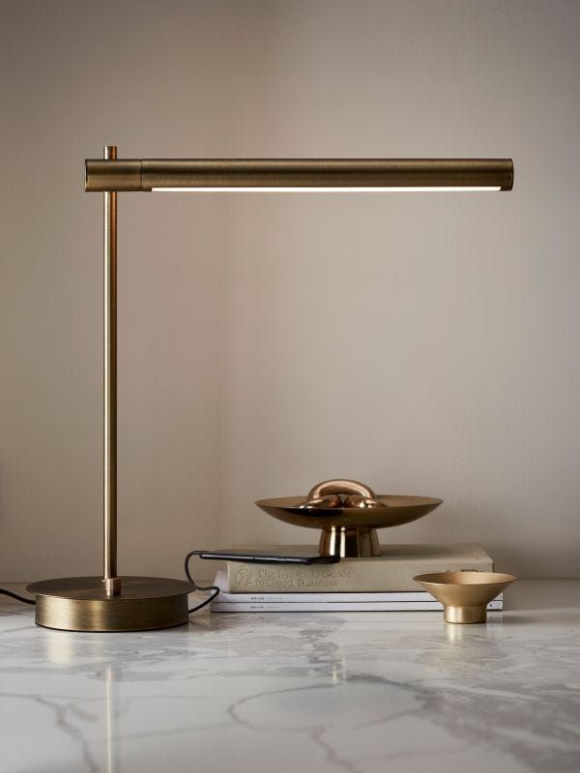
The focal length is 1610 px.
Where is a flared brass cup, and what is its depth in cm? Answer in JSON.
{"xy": [465, 592], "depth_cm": 154.1}
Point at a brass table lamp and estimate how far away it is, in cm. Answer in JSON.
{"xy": [210, 176], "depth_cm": 149.6}
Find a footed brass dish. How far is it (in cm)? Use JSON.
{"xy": [349, 514], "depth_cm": 163.5}
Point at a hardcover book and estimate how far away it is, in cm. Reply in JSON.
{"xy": [358, 570], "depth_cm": 162.1}
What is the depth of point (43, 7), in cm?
185.5
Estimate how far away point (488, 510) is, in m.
1.847
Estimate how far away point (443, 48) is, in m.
1.859
